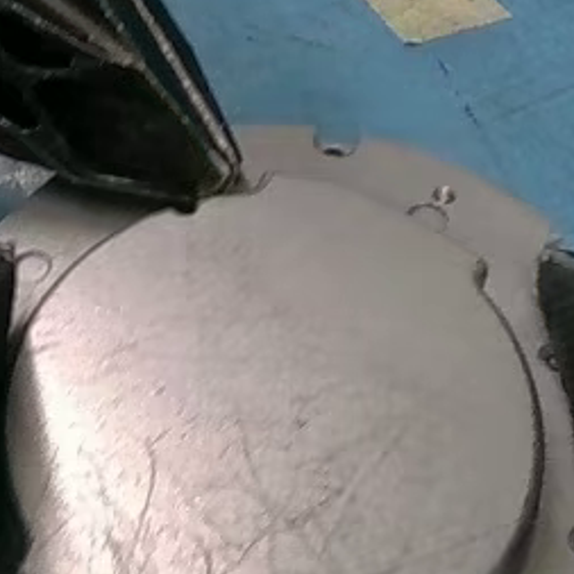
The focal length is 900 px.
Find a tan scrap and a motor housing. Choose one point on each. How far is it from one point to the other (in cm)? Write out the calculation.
Tan scrap: at (423, 5), depth: about 19.1 cm
Motor housing: at (414, 212), depth: about 11.1 cm
Offset across the image: about 4.9 cm
Depth offset = 19.1 - 11.1 = 8.0 cm
Straight-line distance = sqrt(offset across the image^2 + depth offset^2) = sqrt(4.9^2 + 8.0^2) = 9.4 cm
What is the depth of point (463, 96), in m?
0.17
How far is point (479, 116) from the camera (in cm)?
17.0
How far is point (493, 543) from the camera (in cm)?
7.9
